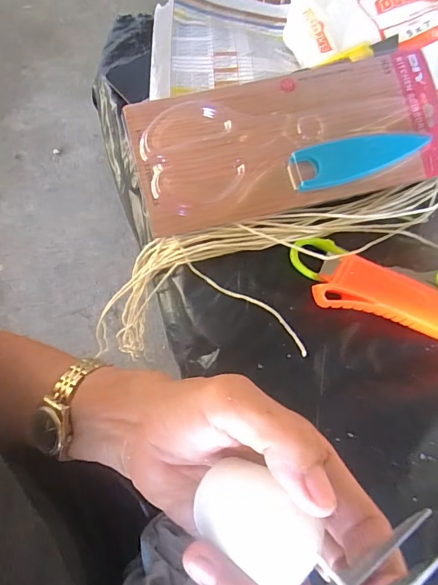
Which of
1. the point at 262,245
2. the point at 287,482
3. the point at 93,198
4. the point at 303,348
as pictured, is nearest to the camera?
the point at 287,482

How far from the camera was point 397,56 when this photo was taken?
1.101 feet

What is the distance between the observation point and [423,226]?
32.9cm

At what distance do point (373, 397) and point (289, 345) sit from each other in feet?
0.199

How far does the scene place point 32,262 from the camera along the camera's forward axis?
109.4 cm

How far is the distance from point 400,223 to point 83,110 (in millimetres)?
1319

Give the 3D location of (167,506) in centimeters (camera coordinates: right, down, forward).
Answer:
(-2.4, 9.9, 19.5)

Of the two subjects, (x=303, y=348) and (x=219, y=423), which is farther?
(x=303, y=348)

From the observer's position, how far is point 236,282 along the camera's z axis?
295 millimetres

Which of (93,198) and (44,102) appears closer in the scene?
(93,198)

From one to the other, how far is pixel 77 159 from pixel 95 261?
36.8cm

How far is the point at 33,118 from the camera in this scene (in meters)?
1.284

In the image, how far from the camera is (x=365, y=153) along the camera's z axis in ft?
1.027

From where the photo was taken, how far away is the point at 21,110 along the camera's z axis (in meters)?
1.289

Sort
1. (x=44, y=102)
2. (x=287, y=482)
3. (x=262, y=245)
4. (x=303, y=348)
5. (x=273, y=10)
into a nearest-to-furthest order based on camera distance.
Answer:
(x=287, y=482)
(x=303, y=348)
(x=262, y=245)
(x=273, y=10)
(x=44, y=102)

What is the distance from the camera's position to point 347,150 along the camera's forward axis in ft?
1.018

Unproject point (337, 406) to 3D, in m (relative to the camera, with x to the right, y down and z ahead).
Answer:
(0.074, 0.071, 0.268)

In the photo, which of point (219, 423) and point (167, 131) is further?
point (167, 131)

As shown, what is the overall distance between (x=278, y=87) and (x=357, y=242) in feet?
0.434

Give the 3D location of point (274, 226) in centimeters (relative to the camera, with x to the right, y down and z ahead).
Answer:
(4.0, -4.8, 30.8)

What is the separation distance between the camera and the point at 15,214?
1139 millimetres

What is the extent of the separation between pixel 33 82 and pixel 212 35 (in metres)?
1.293

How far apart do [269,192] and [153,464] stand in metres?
0.203
